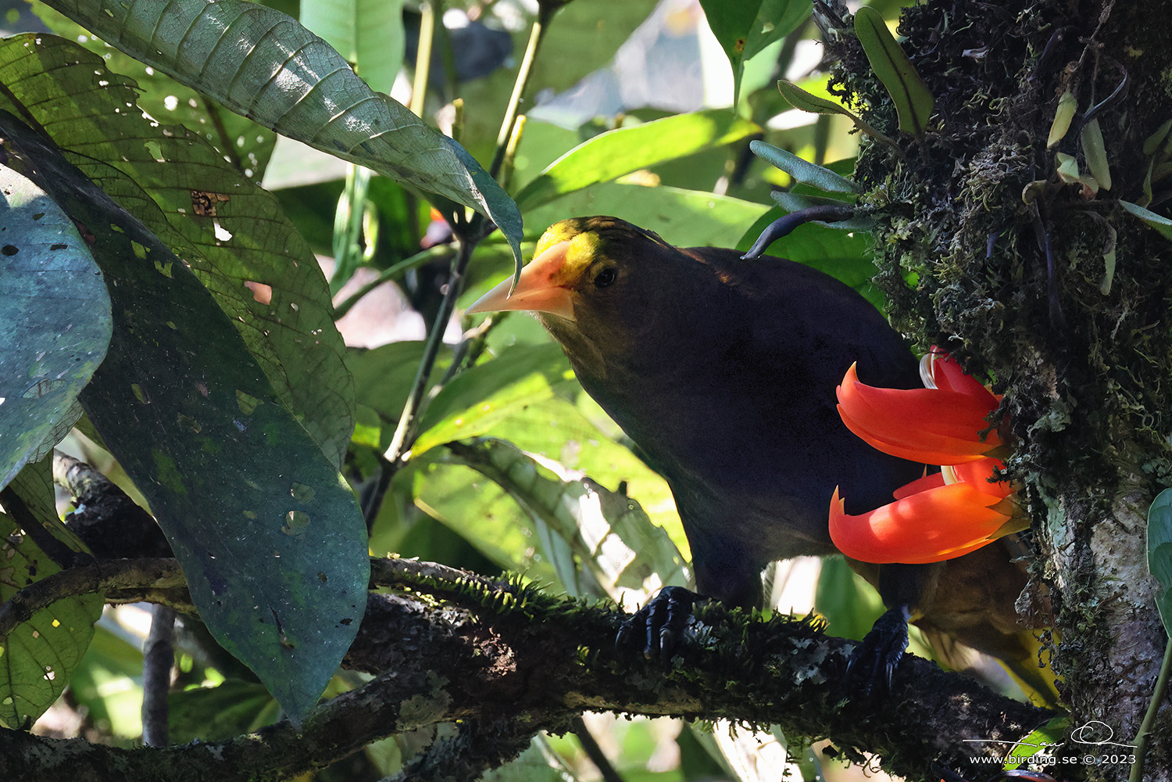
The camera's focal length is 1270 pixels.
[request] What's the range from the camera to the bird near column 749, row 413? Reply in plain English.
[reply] In camera coordinates, the bird near column 749, row 413 has a depth of 0.491 meters.
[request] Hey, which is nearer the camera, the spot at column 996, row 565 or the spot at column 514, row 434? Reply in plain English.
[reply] Between the spot at column 996, row 565 and the spot at column 514, row 434, the lens is nearest to the spot at column 996, row 565.
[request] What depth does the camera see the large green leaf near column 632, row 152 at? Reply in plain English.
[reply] The large green leaf near column 632, row 152 sits 0.570 meters from the camera.
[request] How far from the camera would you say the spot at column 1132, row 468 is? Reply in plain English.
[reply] The image puts the spot at column 1132, row 468 at a depth of 0.345 meters.
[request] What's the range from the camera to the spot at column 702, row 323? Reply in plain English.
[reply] The spot at column 702, row 323 has a depth from the camera of 0.492 meters.
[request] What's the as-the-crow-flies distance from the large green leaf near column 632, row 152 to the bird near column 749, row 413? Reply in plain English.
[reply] The straight-line distance between the large green leaf near column 632, row 152 and the bird near column 749, row 413 is 0.147 meters.
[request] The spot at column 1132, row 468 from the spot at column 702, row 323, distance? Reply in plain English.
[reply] The segment joining the spot at column 1132, row 468 and the spot at column 702, row 323 has a length of 0.185 meters.
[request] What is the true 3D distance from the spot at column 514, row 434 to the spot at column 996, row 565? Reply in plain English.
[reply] The distance separating the spot at column 514, row 434 and the spot at column 996, row 565 is roughly 0.221 meters.
